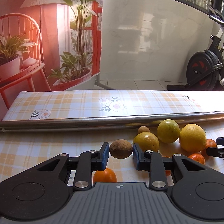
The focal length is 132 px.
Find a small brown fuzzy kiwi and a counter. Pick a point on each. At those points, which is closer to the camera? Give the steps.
Small brown fuzzy kiwi: at (121, 148), depth ≈ 14.1 cm
Counter: at (35, 150), depth ≈ 21.0 cm
Compare the depths: 14.1 < 21.0
Closer: small brown fuzzy kiwi
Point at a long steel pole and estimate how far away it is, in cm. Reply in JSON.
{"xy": [70, 123], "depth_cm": 24.3}
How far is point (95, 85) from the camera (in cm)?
117.4
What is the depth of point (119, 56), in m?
1.214
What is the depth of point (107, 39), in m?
1.070
